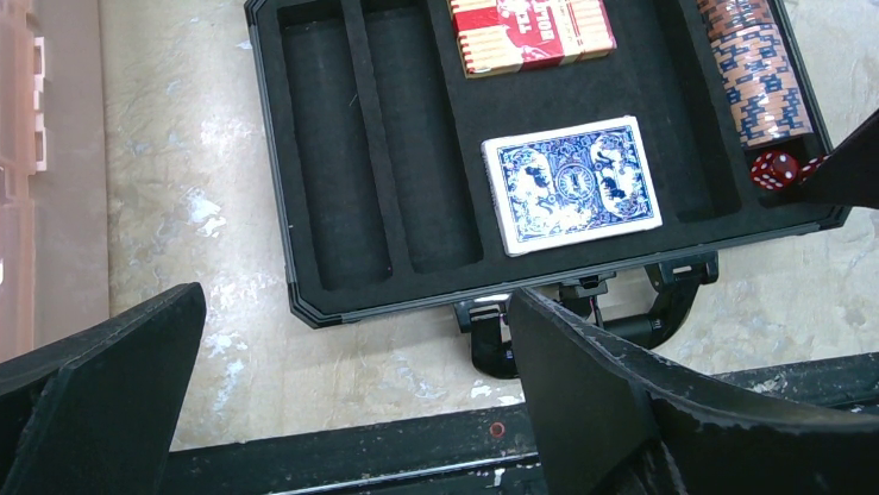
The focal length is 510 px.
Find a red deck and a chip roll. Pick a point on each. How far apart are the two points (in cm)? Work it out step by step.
Red deck: pixel (527, 13), depth: about 30.4 cm
Chip roll: pixel (749, 37), depth: about 29.9 cm
Gap across the image: about 13.1 cm
Depth gap = 30.4 - 29.9 = 0.5 cm
Distance = sqrt(gap across the image^2 + depth gap^2) = sqrt(13.1^2 + 0.5^2) = 13.1 cm
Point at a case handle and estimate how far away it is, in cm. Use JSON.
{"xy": [641, 331], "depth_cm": 31.4}
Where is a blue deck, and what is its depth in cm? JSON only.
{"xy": [573, 185], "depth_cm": 28.9}
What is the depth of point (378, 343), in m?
0.332
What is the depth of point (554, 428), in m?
0.110
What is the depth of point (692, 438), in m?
0.063
